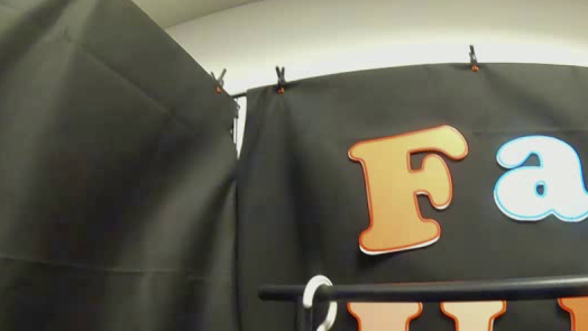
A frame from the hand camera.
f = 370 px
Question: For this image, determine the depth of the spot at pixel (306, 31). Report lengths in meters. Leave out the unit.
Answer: 1.269

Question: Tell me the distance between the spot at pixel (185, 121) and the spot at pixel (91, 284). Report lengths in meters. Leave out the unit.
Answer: 0.487

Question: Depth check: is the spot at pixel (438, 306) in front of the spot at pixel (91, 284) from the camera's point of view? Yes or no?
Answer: no

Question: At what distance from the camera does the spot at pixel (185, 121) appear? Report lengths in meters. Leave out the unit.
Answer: 0.837

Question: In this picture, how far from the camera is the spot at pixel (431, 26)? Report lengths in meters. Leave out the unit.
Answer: 1.083

